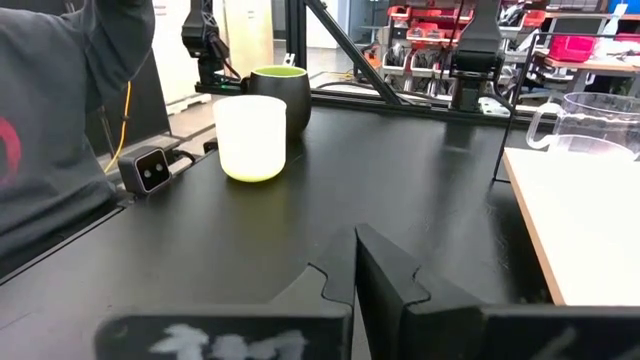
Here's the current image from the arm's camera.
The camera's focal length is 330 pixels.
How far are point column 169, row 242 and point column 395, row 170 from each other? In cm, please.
28.6
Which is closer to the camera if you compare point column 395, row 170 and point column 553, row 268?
point column 553, row 268
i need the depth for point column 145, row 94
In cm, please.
249.9
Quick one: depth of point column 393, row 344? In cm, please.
6.4
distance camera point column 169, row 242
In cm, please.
31.0
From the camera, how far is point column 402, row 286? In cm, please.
6.4
